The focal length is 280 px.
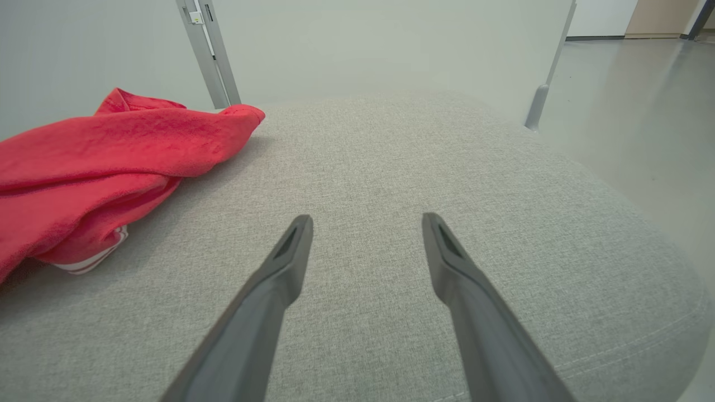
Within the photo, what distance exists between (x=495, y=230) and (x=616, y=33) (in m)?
4.50

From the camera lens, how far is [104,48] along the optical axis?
2.072ft

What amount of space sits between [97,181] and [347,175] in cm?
20.0

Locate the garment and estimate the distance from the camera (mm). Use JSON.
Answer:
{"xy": [100, 162], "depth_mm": 202}

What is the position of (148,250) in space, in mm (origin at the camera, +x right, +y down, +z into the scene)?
(-163, 39, 213)

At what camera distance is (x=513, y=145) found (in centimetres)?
33.3

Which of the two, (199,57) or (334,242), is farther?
(199,57)

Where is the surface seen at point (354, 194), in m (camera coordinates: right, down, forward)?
(-0.002, -0.006, 0.259)

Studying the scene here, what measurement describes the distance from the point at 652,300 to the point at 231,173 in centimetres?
37.6

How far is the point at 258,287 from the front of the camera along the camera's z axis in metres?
0.07

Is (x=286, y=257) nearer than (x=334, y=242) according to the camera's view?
Yes

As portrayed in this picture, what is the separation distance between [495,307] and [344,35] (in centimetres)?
80.1

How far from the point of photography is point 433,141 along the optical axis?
1.092 ft

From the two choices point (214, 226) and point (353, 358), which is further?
point (214, 226)

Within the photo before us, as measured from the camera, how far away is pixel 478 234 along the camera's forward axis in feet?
0.74

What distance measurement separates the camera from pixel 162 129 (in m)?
0.23

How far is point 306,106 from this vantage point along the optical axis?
0.44 metres

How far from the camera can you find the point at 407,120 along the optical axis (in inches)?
14.99
